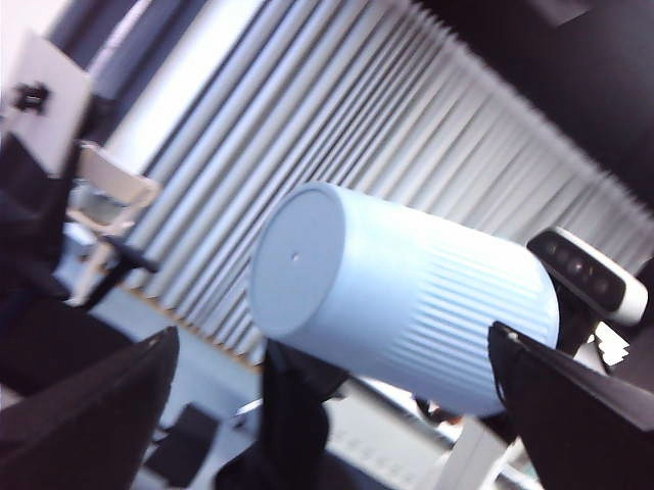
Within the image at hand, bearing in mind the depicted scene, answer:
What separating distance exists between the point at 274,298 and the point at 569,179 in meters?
3.317

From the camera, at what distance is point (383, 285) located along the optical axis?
0.608 ft

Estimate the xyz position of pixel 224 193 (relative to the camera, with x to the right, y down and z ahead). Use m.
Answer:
(-0.664, -0.314, 2.790)

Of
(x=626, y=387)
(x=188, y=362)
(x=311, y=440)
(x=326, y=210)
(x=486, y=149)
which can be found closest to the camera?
(x=626, y=387)

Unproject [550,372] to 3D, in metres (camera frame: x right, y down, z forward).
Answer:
(0.047, 0.028, 0.103)

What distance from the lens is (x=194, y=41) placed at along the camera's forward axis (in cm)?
241.5

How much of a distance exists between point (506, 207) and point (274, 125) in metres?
1.575

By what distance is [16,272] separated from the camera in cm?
127.7

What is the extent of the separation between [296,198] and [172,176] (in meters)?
2.663

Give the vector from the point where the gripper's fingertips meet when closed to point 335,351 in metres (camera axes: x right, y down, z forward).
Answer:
(0.001, 0.018, 0.062)

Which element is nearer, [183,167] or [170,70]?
[170,70]

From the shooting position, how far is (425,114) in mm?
2841

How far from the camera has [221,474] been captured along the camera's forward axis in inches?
67.31

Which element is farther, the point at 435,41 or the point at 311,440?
the point at 435,41

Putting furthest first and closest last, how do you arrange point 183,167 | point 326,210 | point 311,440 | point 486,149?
point 486,149 → point 183,167 → point 311,440 → point 326,210

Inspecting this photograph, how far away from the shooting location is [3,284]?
130.1cm

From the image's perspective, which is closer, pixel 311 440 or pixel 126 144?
pixel 311 440

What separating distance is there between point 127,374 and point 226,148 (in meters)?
2.716

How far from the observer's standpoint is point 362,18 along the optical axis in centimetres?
262.8

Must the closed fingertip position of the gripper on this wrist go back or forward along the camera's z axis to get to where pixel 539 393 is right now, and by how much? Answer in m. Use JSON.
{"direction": "back", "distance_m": 0.025}

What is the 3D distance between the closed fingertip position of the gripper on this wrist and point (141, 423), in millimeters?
53

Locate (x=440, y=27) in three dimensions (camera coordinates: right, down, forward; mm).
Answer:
(621, -1280, 2725)

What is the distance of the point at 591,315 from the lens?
0.896 feet

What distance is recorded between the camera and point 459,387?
19.3 centimetres

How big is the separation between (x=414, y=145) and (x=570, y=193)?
114.1 centimetres

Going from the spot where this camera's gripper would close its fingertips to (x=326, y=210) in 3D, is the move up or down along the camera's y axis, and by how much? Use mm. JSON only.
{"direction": "up", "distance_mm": 42}

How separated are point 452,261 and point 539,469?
0.318 ft
